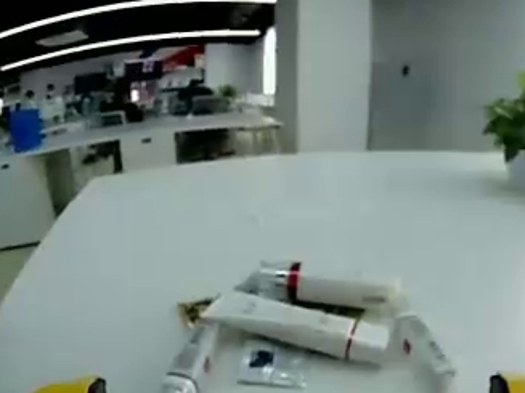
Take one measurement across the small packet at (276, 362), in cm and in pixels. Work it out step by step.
Actual size ≈ 6.2 cm
Edge pixels: (241, 359), (305, 366)
Size in the image = √((305 - 241)² + (366 - 359)²) = 64 px
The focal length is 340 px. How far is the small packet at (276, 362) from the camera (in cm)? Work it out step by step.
Distance = focal length × actual size / size in the image = 340 × 6.2 / 64 = 32.9 cm
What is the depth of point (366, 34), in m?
2.563
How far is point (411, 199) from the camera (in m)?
0.762
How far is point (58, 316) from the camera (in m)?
0.354
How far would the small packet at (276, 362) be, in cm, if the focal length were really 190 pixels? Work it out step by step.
Distance = focal length × actual size / size in the image = 190 × 6.2 / 64 = 18.4 cm
